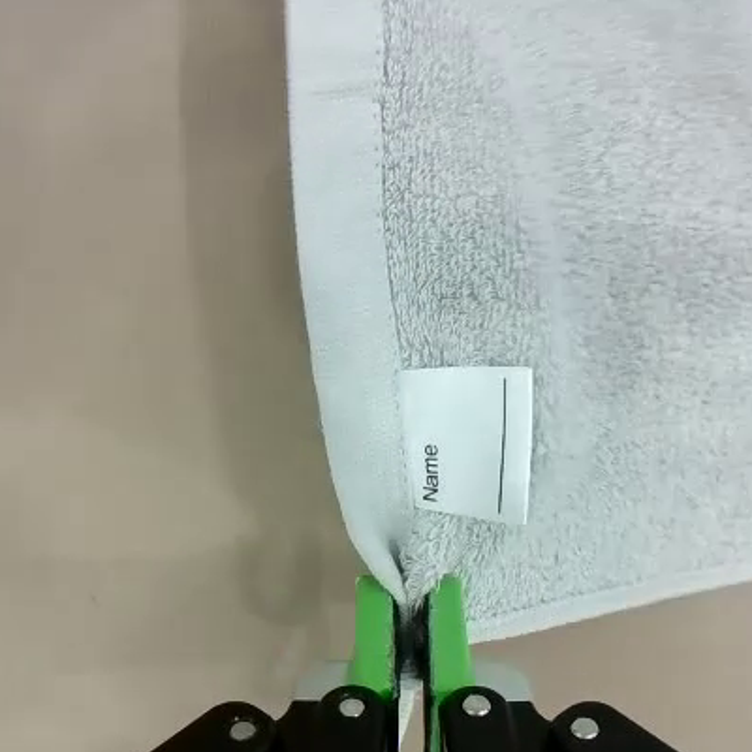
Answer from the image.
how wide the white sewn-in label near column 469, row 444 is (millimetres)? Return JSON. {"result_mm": 30}
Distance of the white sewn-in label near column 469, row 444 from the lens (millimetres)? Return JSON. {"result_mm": 155}
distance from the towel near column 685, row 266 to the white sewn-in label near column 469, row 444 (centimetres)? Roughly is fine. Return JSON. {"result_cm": 7}
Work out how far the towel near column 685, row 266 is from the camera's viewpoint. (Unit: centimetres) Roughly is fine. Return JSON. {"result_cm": 14}
